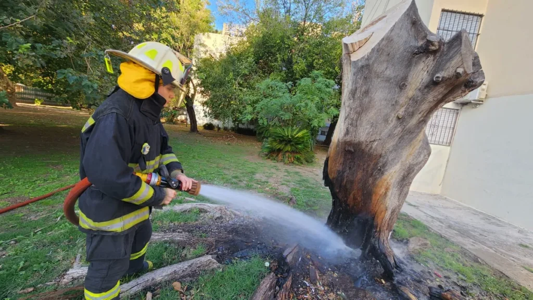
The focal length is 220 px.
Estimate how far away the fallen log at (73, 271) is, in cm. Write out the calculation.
Edge pixels: (80, 254), (60, 284)
True span ≈ 31.8 cm
Span in the image = √((80 − 60)² + (284 − 254)²) = 36 px
Depth = focal length × true span ÷ span in the image = 220 × 31.8 ÷ 36 = 194.3 cm
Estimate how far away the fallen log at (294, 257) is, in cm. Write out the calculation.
Edge pixels: (298, 245), (289, 266)
True span ≈ 24.3 cm
Span in the image = √((298 − 289)² + (266 − 245)²) = 23 px
Depth = focal length × true span ÷ span in the image = 220 × 24.3 ÷ 23 = 232.4 cm
